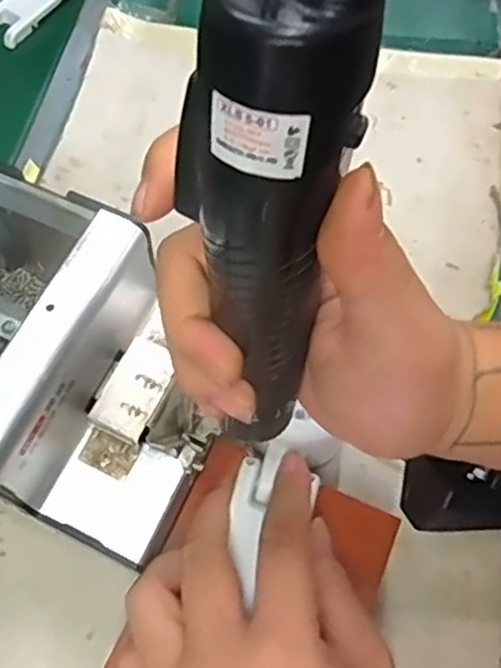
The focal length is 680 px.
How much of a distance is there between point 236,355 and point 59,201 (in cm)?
13.8

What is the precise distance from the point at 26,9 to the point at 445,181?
38.7 cm

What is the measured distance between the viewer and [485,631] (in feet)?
1.172

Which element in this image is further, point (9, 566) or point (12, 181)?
point (9, 566)

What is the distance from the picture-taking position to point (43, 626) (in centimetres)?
36.6

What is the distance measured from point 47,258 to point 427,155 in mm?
290

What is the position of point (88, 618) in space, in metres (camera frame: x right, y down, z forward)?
(-0.086, 0.149, 0.368)

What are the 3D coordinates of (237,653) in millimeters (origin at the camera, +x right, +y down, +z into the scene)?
(-5, 120, 267)

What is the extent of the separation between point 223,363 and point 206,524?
12.6 centimetres

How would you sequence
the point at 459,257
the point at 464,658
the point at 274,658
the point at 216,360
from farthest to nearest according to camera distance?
the point at 459,257 > the point at 464,658 > the point at 274,658 > the point at 216,360

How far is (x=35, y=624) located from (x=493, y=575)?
9.50 inches

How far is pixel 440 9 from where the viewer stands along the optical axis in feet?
1.870

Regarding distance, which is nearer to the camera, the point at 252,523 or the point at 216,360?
the point at 216,360

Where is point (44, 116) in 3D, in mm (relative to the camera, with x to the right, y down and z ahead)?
(-160, -170, 514)

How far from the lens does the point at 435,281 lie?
44.9cm

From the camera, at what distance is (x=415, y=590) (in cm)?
36.8

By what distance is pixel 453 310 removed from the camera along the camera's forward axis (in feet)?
1.441

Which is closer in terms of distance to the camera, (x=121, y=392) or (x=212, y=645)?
(x=212, y=645)

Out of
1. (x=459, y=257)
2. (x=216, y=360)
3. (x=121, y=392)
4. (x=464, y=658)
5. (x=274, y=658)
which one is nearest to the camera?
(x=216, y=360)

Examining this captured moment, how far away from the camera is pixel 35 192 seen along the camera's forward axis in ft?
1.004

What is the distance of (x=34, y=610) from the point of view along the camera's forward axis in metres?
0.368

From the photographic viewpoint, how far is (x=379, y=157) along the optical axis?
49.4 centimetres

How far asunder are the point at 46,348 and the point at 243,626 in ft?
0.437
